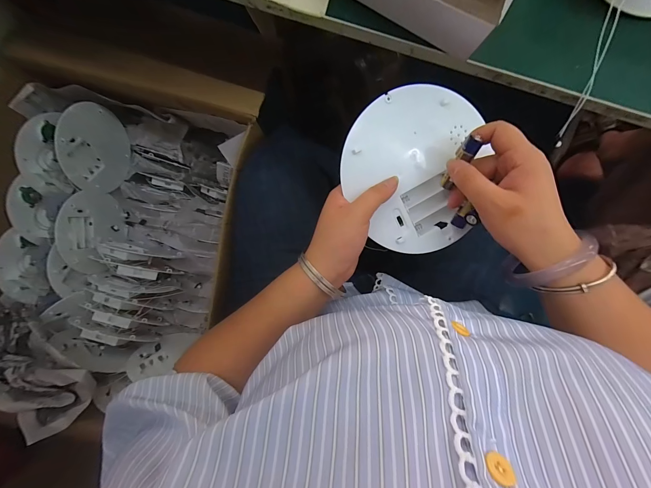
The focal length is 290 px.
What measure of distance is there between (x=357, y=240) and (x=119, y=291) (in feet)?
1.560

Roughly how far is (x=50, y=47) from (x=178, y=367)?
477 millimetres

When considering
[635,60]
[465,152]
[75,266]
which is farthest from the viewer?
[75,266]

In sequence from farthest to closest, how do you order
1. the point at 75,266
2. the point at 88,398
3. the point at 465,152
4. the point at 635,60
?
the point at 75,266 → the point at 88,398 → the point at 635,60 → the point at 465,152

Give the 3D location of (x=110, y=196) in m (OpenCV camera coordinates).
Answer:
(-0.408, -0.091, 0.550)

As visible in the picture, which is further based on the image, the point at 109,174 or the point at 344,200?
the point at 109,174

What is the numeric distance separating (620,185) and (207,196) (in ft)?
2.771

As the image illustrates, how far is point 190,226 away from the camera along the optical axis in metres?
0.594

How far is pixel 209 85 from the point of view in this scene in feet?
1.389

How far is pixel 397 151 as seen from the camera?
267 mm

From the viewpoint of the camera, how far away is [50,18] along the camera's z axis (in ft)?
1.390

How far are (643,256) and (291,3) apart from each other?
0.671 m

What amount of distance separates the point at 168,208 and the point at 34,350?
312 millimetres

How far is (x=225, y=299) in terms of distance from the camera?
1.445 ft

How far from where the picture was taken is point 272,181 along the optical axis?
15.66 inches

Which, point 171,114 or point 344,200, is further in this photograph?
point 171,114

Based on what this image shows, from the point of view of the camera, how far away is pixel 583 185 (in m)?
0.919

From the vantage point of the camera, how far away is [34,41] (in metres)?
0.402

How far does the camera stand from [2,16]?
1.291 feet

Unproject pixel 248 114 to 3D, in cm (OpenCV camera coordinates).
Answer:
(-11.0, -18.7, 41.7)

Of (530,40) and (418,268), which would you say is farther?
(418,268)

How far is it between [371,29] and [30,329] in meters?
0.601

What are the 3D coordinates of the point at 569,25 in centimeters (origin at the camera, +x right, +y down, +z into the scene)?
(22.9, -20.4, 27.0)
